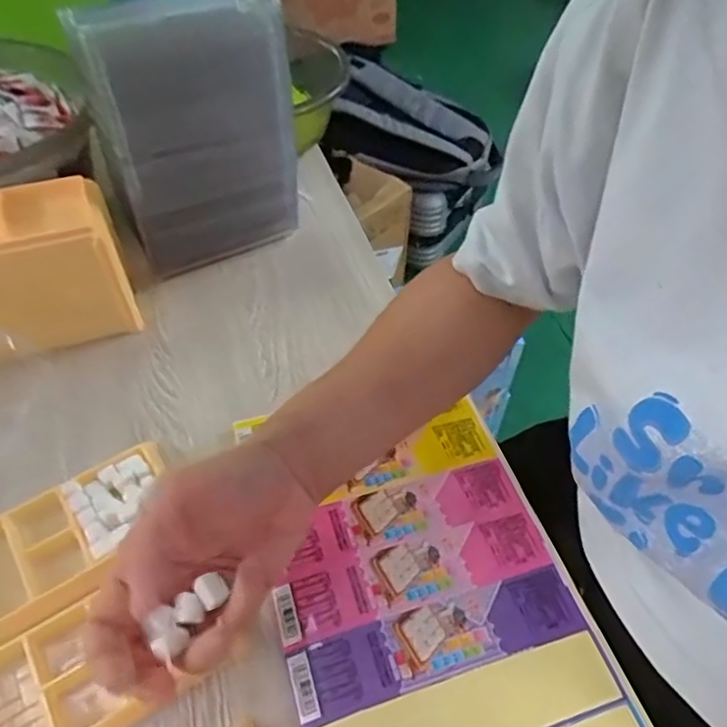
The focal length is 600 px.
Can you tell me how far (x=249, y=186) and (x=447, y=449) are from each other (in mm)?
286

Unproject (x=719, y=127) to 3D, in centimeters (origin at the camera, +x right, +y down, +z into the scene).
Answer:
(12.7, -8.4, 21.2)

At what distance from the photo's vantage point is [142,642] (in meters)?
0.286

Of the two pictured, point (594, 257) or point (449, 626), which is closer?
point (594, 257)

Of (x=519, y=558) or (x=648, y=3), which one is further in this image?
(x=519, y=558)

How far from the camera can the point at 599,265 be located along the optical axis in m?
0.273

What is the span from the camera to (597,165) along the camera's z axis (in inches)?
10.36

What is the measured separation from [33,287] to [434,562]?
0.332 metres

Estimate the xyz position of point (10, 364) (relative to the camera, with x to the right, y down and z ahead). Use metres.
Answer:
(-0.262, 0.001, 0.459)

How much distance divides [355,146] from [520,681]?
1.201 m

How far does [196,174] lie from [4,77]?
0.303m

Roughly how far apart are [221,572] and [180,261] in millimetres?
314

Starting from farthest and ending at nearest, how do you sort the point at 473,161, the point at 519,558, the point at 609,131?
the point at 473,161 → the point at 519,558 → the point at 609,131

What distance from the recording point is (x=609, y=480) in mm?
289

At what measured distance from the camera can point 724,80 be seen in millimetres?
207

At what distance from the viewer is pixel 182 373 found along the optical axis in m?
0.477

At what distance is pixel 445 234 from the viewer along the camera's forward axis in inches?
59.52

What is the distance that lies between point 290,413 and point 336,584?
109mm

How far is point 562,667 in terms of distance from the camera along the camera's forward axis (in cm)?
32.7

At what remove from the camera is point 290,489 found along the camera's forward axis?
1.022ft

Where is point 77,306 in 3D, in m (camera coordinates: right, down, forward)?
(-0.213, -0.042, 0.458)

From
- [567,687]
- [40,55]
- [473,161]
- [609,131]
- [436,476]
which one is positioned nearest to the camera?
[609,131]

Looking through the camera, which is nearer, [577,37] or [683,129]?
[683,129]
